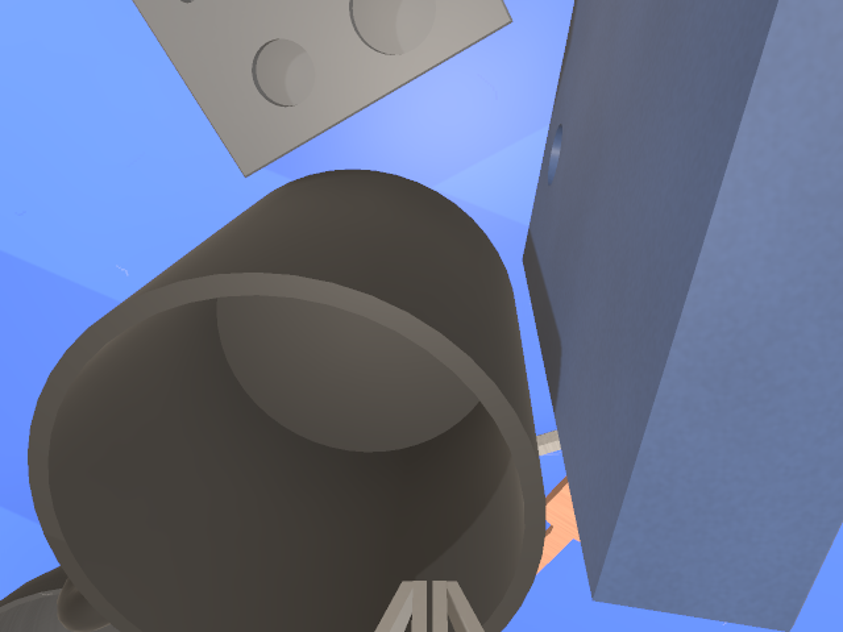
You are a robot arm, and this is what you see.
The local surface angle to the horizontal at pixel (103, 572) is 90°.
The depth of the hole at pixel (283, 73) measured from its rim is 0.3 cm.
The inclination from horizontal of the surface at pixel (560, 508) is 0°.
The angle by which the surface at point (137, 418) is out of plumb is 0°.
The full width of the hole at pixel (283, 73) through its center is 1.4 cm.
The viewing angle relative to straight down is 23°.
